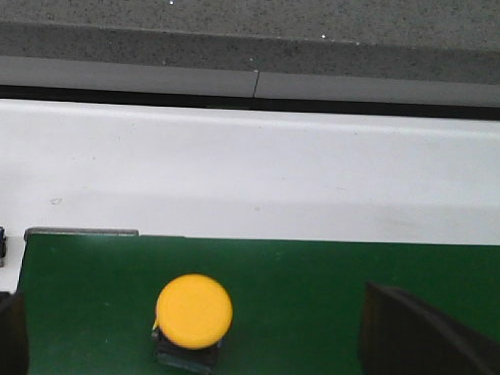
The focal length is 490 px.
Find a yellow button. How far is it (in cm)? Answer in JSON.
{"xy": [194, 310], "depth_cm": 26.4}
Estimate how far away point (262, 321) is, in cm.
31.7
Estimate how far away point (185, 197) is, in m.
0.439
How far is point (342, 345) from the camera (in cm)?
31.2
